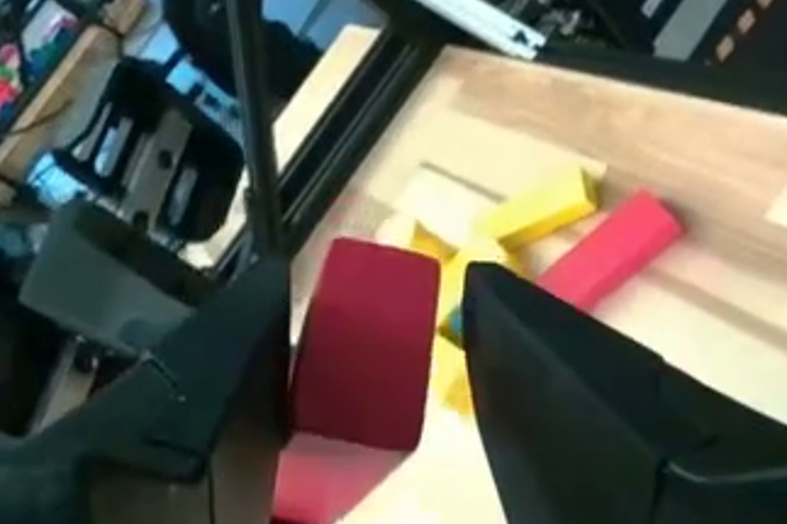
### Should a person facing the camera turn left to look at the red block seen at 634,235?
yes

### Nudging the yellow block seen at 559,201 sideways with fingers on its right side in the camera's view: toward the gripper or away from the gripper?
toward the gripper

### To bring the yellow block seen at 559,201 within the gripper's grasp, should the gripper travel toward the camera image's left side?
no

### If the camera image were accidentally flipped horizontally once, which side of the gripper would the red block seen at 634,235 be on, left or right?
left

